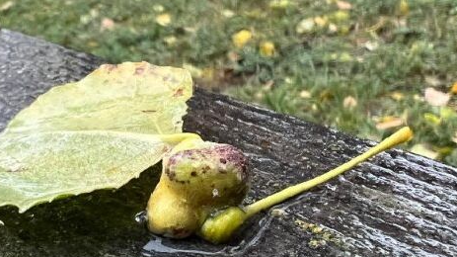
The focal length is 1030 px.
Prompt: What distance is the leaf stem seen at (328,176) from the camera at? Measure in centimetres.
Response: ~15.9 centimetres

